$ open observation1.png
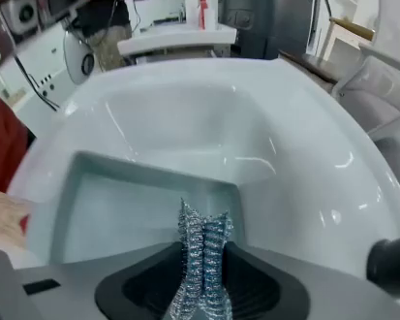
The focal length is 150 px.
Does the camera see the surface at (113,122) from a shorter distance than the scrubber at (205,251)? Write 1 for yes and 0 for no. 0
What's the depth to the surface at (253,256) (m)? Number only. 0.074
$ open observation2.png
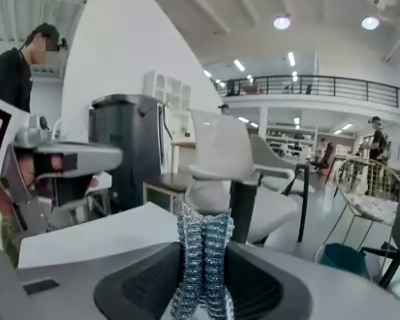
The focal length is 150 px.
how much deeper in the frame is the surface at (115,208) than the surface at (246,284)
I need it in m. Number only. 1.116
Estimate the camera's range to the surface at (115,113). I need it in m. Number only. 1.090
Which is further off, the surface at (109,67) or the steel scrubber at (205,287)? surface at (109,67)
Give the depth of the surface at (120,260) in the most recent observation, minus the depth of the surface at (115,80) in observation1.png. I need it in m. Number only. -0.153
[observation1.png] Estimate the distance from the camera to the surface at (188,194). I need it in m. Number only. 0.205
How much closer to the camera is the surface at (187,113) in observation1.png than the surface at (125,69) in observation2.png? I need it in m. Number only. 1.828
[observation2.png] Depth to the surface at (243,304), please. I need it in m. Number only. 0.065
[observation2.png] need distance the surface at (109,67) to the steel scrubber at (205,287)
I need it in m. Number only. 2.645
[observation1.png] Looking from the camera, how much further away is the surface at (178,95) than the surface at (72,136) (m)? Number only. 0.050
